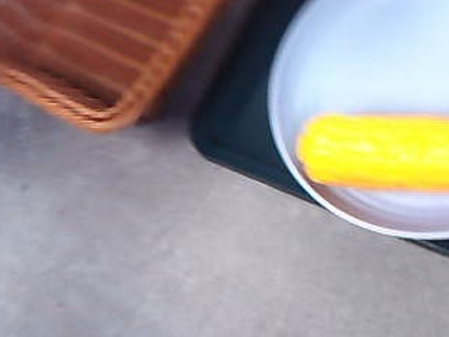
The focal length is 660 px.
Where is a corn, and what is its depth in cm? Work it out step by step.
Pixel: (424, 152)
Opposite edges: (426, 116), (426, 192)
Size in the image = 192 - 116 = 76 px
Physical size ≈ 4.2 cm
Depth = focal length × physical size / size in the image = 660 × 4.2 / 76 = 36.5 cm
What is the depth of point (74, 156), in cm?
49.9
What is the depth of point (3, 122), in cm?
53.4
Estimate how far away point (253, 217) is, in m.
0.433
